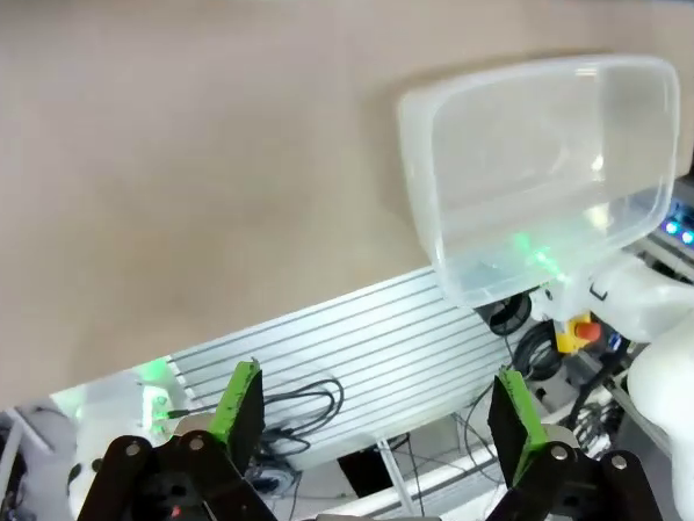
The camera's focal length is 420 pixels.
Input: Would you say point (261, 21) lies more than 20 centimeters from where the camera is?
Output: yes
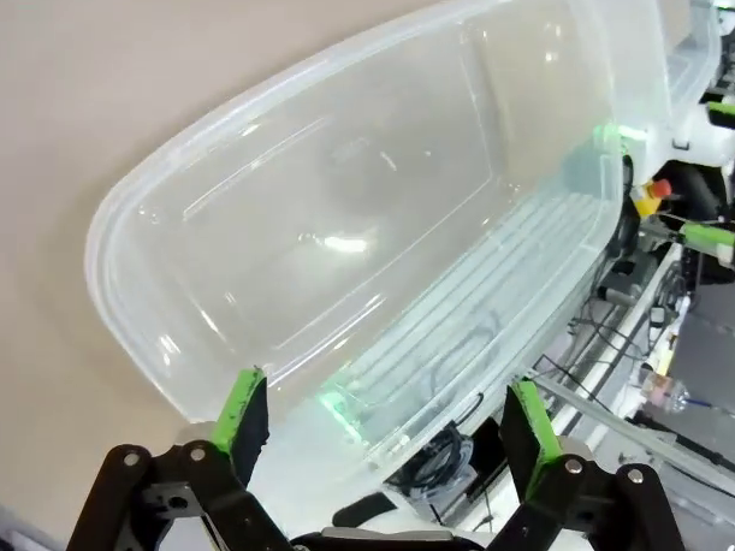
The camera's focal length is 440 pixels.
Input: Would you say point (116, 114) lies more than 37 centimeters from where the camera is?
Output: no
